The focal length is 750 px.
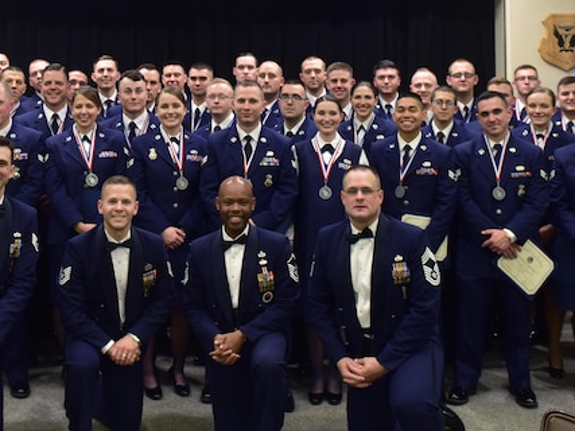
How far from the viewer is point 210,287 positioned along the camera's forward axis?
3.31m

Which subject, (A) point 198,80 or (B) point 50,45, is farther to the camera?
(B) point 50,45

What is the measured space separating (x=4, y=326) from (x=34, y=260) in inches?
12.7

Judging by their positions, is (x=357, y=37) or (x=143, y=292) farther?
(x=357, y=37)

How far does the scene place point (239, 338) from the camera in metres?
3.19

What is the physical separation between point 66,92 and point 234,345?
2557 mm

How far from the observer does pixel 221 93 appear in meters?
4.47

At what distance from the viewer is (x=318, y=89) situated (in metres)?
5.84

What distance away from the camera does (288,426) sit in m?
3.63

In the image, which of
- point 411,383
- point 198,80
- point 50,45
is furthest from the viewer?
point 50,45

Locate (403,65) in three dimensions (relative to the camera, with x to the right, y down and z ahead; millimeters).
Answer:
(1144, -1500, 7676)

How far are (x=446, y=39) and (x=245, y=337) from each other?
5.26m

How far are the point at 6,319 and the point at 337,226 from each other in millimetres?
1449

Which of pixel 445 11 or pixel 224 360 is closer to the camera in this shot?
pixel 224 360

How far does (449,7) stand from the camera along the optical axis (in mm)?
7621

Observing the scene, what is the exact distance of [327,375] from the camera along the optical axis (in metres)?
4.28

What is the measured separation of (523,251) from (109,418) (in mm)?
2293

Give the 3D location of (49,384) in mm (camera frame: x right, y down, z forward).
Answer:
(-1316, 934, 4059)

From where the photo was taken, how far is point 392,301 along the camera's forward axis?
3145 mm

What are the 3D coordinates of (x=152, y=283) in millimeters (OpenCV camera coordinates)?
(-602, 304, 3324)

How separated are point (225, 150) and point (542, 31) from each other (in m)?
4.47

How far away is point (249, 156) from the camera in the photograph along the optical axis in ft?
13.4

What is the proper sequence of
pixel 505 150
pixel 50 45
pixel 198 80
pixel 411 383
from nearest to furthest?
1. pixel 411 383
2. pixel 505 150
3. pixel 198 80
4. pixel 50 45
